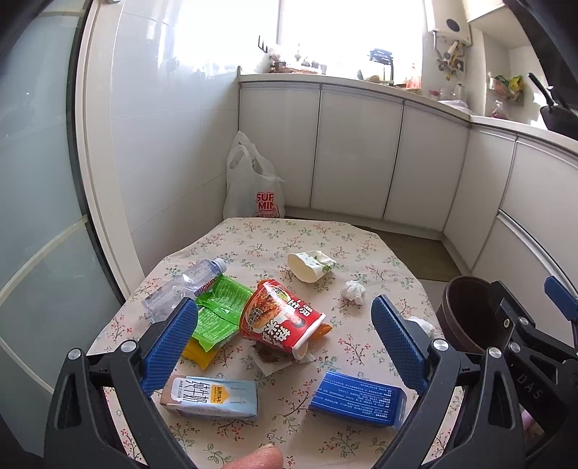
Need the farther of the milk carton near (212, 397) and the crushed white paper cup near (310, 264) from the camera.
The crushed white paper cup.
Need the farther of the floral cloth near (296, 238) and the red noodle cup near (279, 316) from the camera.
The floral cloth.
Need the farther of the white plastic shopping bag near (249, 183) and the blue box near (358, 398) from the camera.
The white plastic shopping bag.
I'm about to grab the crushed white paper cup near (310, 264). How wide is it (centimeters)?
9.4 cm.
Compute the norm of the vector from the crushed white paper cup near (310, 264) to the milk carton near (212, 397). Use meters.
0.299 m.
